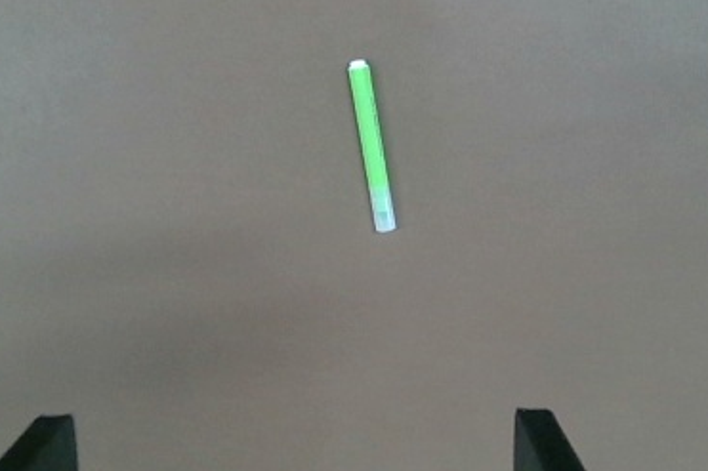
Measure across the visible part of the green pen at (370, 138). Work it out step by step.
Actual size ≈ 13.3 cm
Endpoints: (357, 59), (386, 230)
Apparent size = √((386 - 357)² + (230 - 59)²) = 173 px
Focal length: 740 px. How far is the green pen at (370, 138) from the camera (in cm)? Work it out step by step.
Distance from the camera = focal length · actual size / apparent size = 740 · 13.3 / 173 = 56.9 cm
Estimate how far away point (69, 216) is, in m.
0.59
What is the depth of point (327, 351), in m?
0.59
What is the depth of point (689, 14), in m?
0.55
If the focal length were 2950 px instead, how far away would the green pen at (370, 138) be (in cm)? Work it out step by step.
Distance from the camera = focal length · actual size / apparent size = 2950 · 13.3 / 173 = 226.8 cm
